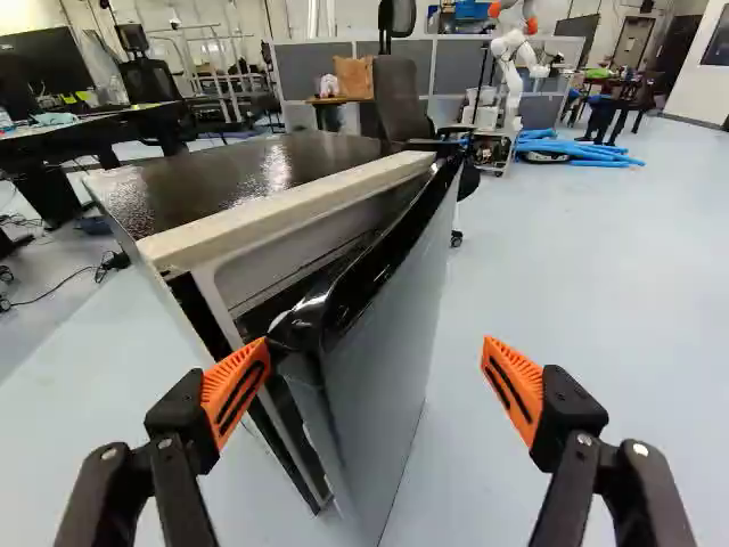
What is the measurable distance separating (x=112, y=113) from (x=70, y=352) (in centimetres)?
119.8

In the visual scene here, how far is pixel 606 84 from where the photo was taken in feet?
15.41

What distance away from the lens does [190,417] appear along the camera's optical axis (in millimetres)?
108

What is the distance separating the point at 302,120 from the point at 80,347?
3040mm

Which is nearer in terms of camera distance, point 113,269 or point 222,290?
point 222,290

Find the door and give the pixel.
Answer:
(382, 353)

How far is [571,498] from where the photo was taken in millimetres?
85

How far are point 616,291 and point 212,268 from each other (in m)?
1.80

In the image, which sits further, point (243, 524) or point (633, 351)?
point (633, 351)

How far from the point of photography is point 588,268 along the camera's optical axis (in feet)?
5.09

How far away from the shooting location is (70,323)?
1314 mm

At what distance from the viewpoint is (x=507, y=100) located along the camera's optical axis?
2.69m

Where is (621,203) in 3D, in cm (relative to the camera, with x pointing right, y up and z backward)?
(208.6, 69.0, -226.4)

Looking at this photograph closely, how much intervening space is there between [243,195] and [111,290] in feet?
5.97

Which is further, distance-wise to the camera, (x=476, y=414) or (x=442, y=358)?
(x=442, y=358)

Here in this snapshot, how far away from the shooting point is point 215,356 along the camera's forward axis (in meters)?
0.29

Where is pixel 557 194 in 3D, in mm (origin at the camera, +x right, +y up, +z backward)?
(1655, 822, -2452)

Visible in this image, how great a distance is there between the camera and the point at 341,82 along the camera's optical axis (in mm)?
2454
